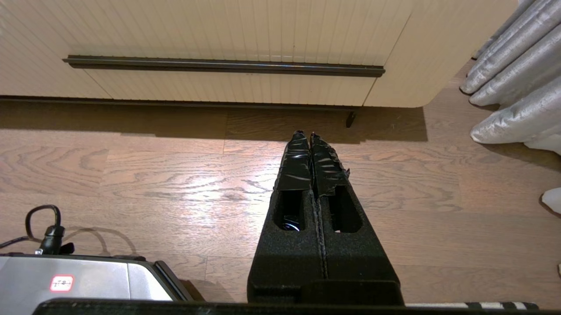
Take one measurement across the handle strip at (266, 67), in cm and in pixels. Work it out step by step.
Physical size ≈ 60.0 cm
Edge pixels: (63, 61), (384, 71)
Size in pixels = √((384 - 63)² + (71 - 61)²) = 321 px
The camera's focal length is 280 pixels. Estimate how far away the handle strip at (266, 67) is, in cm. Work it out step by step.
Distance = focal length · physical size / size in pixels = 280 · 60.0 / 321 = 52.3 cm
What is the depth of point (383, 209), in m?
0.706
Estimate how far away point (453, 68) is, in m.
0.527
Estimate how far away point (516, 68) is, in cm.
67.2
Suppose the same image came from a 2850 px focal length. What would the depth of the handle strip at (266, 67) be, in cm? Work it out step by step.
Distance = focal length · physical size / size in pixels = 2850 · 60.0 / 321 = 532.7 cm
